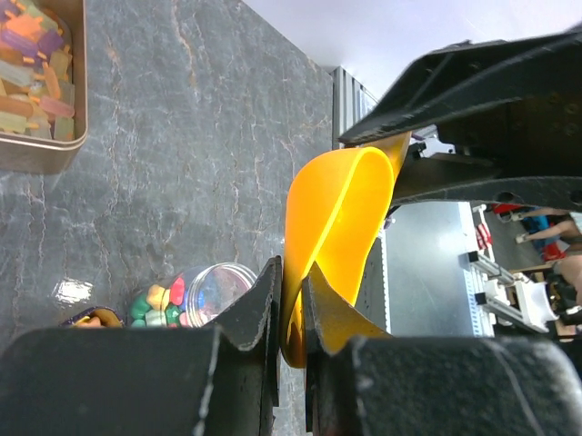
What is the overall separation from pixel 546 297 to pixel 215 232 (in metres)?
1.040

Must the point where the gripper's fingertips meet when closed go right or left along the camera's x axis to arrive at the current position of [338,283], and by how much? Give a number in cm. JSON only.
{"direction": "right", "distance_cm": 2.2}

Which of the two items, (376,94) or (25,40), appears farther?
(376,94)

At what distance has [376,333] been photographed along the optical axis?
0.073 metres

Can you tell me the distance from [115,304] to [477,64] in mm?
337

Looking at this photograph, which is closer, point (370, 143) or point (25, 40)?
point (370, 143)

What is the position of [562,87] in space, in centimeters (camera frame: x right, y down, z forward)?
(11.7, -5.8, 15.5)

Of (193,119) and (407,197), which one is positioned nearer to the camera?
(407,197)

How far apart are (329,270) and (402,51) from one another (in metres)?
0.697

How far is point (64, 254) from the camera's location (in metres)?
0.309

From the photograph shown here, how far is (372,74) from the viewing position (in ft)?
2.563

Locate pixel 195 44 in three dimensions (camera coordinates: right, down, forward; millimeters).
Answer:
(-141, -248, 499)

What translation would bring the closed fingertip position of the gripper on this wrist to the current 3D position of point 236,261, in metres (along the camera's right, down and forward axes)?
(-0.070, 0.032, 0.284)

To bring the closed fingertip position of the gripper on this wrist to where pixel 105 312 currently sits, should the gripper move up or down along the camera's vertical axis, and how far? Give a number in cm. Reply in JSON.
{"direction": "down", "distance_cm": 5.7}

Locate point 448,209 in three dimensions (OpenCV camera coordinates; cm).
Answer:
(40.7, -2.6, 94.8)

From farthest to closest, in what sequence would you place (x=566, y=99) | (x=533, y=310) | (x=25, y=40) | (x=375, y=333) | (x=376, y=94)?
(x=533, y=310), (x=376, y=94), (x=25, y=40), (x=566, y=99), (x=375, y=333)

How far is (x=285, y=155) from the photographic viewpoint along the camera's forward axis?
1.827ft

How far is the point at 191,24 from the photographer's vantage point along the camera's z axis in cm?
50.6

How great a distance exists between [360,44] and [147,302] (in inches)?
25.19

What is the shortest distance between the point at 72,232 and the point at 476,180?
0.328 metres

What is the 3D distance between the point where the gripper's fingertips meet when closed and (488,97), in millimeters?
124

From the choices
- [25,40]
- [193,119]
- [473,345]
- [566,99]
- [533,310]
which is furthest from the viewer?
[533,310]

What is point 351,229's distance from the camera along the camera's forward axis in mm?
179

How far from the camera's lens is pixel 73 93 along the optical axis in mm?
344

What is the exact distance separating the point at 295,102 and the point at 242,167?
20.1 centimetres

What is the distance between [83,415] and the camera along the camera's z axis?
0.030 metres

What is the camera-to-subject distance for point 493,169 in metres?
0.196
